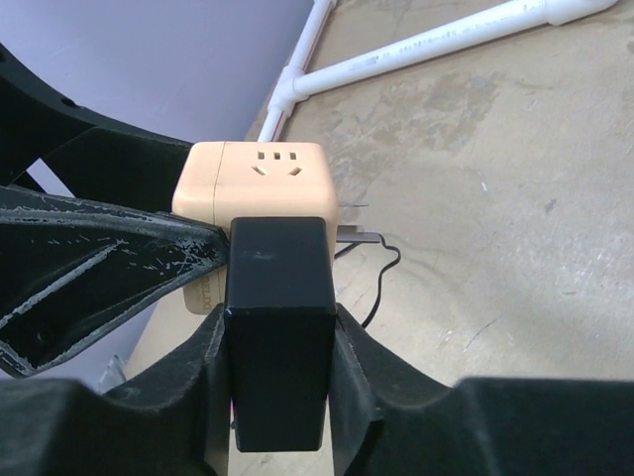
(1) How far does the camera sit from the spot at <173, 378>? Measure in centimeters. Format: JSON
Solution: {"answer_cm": 8.3}
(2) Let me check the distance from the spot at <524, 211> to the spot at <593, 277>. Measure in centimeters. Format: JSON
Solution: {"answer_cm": 6.5}
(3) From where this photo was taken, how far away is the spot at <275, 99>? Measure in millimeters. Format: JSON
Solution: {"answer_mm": 577}
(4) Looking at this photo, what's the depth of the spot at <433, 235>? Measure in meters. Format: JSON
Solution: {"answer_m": 0.355}
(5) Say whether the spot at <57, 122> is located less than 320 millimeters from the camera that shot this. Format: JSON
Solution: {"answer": true}
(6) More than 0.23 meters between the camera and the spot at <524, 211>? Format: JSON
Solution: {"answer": true}
